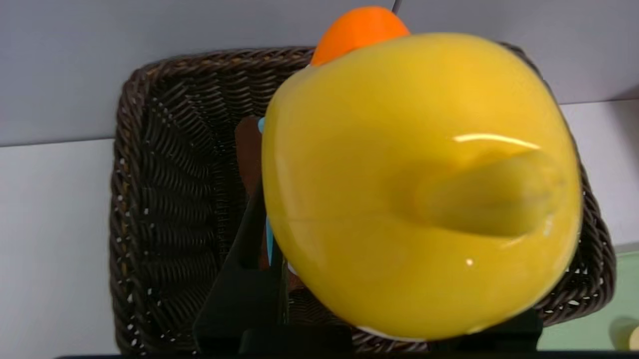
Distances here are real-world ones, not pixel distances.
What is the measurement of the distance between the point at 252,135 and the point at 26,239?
22.2cm

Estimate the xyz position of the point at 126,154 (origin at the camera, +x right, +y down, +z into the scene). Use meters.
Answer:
(-0.118, -0.016, 0.195)

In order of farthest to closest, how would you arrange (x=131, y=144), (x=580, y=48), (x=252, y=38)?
1. (x=580, y=48)
2. (x=252, y=38)
3. (x=131, y=144)

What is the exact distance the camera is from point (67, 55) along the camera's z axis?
8.63 inches

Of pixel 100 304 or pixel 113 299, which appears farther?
pixel 100 304

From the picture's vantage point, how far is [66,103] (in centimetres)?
26.4

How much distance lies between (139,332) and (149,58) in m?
0.18

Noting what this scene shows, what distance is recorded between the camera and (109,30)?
8.15 inches

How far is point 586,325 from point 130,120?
39.8cm

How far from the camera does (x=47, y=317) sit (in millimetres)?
253

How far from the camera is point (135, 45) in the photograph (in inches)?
8.69

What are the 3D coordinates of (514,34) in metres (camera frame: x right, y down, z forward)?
(0.158, -0.119, 0.257)

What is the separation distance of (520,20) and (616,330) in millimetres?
277

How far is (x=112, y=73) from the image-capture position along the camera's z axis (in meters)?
0.24

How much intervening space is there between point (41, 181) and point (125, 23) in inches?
7.36

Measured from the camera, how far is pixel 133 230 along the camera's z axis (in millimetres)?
180

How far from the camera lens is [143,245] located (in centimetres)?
18.4

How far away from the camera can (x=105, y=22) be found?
20.1cm

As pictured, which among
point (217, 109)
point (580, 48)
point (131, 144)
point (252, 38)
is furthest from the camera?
point (580, 48)

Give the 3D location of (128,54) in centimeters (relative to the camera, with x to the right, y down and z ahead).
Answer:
(-13.6, -9.1, 22.7)

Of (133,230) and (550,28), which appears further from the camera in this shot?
(550,28)

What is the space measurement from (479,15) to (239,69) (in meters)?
0.18

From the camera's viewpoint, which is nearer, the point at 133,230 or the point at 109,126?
the point at 133,230
